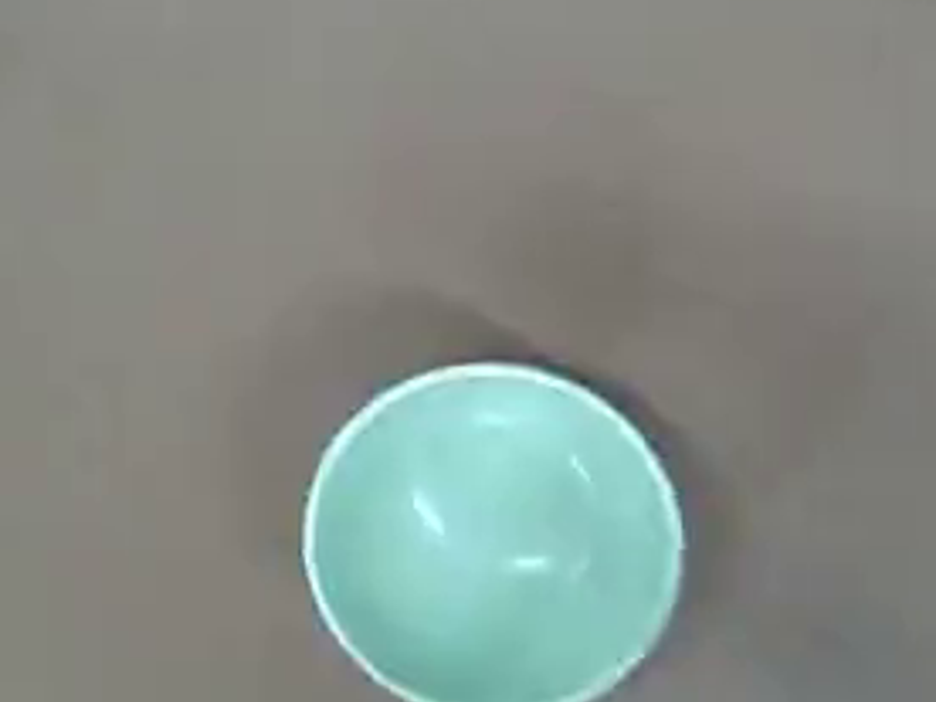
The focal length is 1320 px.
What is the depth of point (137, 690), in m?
0.497
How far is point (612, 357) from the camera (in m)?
0.463
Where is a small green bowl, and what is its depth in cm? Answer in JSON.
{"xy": [493, 534], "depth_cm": 46.8}
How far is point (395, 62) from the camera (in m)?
0.443
